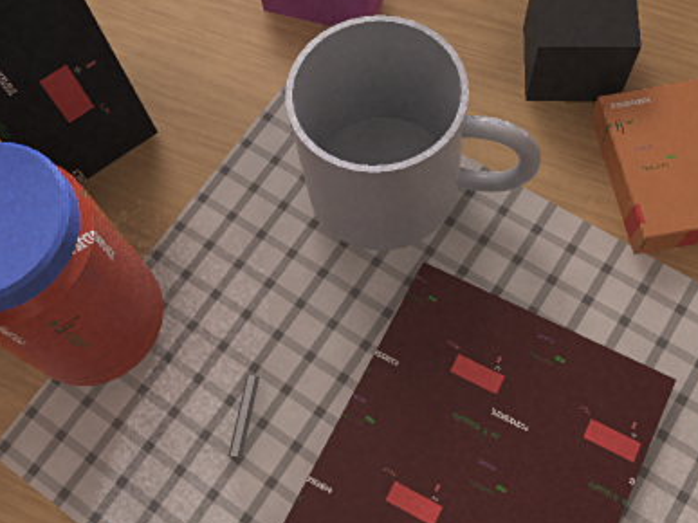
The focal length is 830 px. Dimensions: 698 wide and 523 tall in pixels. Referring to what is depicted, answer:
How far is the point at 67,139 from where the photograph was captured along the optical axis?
0.42 m

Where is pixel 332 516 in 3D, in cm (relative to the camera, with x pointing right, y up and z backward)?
(-0.7, -11.3, -37.1)

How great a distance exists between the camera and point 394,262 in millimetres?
422

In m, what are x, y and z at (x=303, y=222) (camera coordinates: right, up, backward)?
(-0.023, 0.020, -0.434)

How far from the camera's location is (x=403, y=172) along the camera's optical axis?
34.7 cm

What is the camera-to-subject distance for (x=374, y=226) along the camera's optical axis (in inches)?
15.62

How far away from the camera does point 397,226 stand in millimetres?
398

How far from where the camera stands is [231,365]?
0.41 meters

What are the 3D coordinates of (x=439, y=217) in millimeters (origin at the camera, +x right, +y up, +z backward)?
(45, 22, -415)

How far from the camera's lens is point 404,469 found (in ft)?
1.23

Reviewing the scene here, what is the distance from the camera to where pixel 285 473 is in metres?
0.39

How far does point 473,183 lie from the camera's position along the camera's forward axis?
1.341ft

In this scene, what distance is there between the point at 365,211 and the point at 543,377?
113 millimetres
